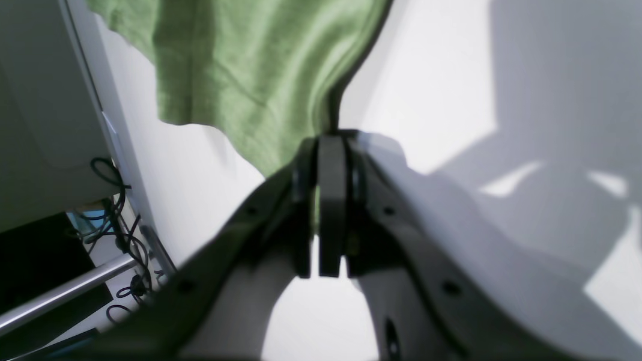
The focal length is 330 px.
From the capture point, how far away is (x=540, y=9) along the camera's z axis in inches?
2.45

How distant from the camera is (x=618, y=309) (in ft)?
0.245

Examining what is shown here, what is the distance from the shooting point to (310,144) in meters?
0.112

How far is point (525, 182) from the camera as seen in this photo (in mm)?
78

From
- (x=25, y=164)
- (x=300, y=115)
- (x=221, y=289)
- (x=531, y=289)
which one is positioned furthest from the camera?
(x=25, y=164)

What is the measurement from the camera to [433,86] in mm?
85

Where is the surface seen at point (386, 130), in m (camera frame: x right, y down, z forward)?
(0.020, -0.016, 0.101)

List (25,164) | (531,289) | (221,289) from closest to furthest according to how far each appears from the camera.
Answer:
(221,289) < (531,289) < (25,164)

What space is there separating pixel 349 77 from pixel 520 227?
0.066 meters

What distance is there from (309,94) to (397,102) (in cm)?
4.2

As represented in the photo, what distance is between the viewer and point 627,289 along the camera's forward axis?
72mm

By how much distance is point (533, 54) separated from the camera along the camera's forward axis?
2.60 inches

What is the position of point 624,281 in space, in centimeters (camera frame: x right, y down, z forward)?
(6.9, 2.3, 7.2)

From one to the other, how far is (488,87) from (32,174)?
2.612ft

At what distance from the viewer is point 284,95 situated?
136 millimetres

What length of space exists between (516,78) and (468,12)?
0.72 inches

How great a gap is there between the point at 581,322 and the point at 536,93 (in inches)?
2.44

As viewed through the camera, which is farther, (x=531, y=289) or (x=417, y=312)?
(x=531, y=289)

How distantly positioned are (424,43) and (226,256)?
6.9 centimetres

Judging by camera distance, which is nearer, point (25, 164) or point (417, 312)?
point (417, 312)

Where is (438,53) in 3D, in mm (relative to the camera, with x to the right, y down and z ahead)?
(29, -31, 80)

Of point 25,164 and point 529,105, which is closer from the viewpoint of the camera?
point 529,105

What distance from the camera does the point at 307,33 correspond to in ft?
0.373
